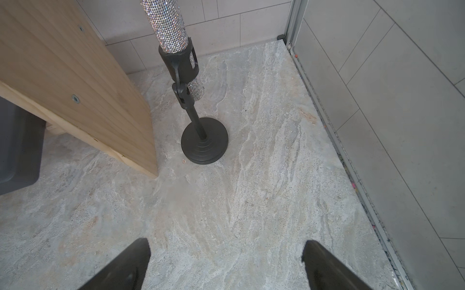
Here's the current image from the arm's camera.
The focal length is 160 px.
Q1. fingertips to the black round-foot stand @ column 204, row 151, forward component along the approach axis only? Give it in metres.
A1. 0.269 m

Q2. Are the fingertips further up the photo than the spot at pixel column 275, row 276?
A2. yep

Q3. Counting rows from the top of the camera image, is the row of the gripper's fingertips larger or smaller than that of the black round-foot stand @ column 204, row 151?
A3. larger

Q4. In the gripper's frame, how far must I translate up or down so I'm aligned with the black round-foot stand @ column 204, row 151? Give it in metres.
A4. 0.074 m down

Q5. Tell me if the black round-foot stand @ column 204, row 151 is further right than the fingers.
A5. nope

